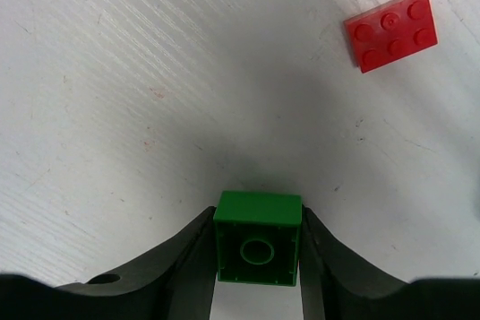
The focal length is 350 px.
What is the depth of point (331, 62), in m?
0.119
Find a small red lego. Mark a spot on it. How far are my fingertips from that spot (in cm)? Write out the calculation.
Where the fingertips would meet: pixel (259, 214), depth ~ 14.9 cm
Small red lego: pixel (392, 31), depth ~ 10.6 cm
Forward = object depth - fingertip depth = 10.6 - 14.9 = -4.3 cm
Right of the fingertips ~ 4.2 cm
Down from the fingertips ~ -6.0 cm
Straight-line distance = sqrt(forward**2 + right**2 + down**2) = sqrt((-4.3)**2 + 4.2**2 + (-6.0)**2) = 8.5 cm
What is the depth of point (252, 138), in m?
0.135
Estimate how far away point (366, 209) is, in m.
0.149
